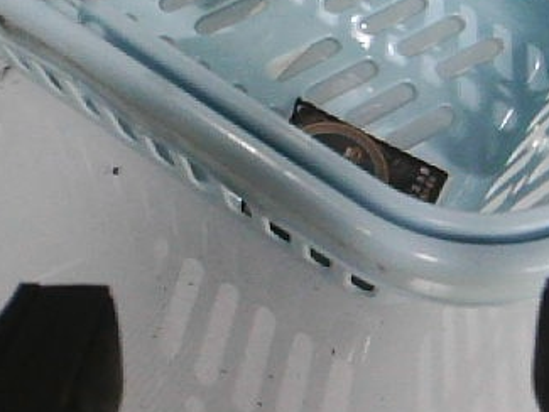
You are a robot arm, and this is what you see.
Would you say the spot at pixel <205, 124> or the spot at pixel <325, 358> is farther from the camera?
the spot at pixel <325, 358>

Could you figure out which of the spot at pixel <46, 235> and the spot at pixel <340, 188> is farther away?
the spot at pixel <46, 235>

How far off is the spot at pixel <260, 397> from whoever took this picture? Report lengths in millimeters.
approx. 356 mm

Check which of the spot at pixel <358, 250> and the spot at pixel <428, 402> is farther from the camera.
the spot at pixel <428, 402>

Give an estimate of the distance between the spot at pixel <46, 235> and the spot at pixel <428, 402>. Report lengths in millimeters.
approx. 180 mm

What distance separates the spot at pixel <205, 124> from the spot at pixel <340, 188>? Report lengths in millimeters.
approx. 34 mm

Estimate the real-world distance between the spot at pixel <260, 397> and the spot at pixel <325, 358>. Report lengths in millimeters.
approx. 31 mm

